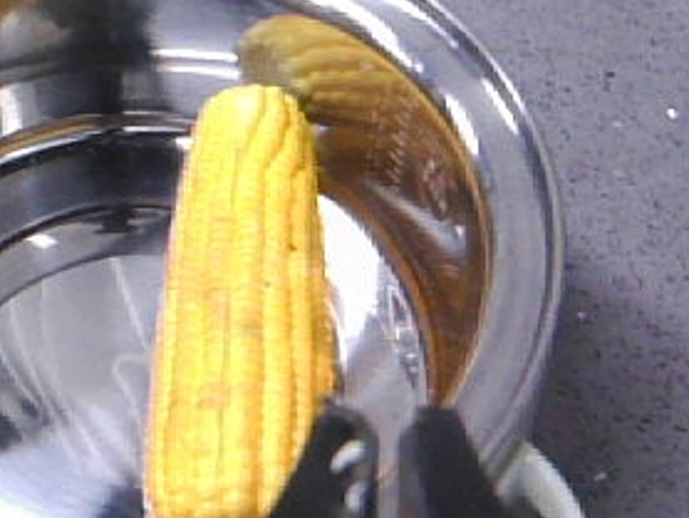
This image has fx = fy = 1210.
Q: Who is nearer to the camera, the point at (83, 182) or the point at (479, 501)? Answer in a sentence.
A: Measured from the camera, the closer of the point at (83, 182) and the point at (479, 501) is the point at (479, 501).
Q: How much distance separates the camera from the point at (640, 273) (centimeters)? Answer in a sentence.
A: The point at (640, 273) sits 47.7 centimeters from the camera.
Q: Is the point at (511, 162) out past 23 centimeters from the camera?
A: Yep
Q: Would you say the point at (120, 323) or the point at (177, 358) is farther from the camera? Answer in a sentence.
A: Of the point at (120, 323) and the point at (177, 358), the more distant from the viewpoint is the point at (120, 323).
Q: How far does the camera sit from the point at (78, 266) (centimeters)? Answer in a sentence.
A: The point at (78, 266) is at a depth of 41.3 centimeters.
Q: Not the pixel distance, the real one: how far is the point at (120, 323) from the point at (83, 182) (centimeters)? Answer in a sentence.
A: Going straight from the point at (120, 323) to the point at (83, 182) covers 5.0 centimeters.
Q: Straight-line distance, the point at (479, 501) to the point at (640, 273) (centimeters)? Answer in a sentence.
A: The direct distance between the point at (479, 501) and the point at (640, 273) works out to 39.7 centimeters.
